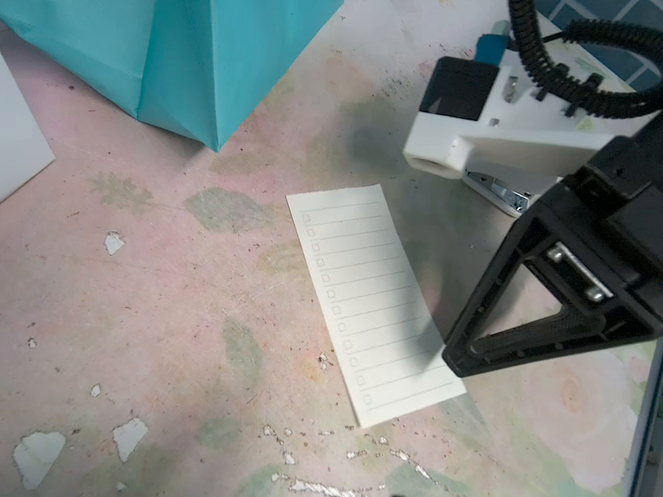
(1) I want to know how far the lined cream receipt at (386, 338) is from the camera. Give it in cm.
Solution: 20.8 centimetres
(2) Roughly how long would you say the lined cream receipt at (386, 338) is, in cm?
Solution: 13.8 centimetres
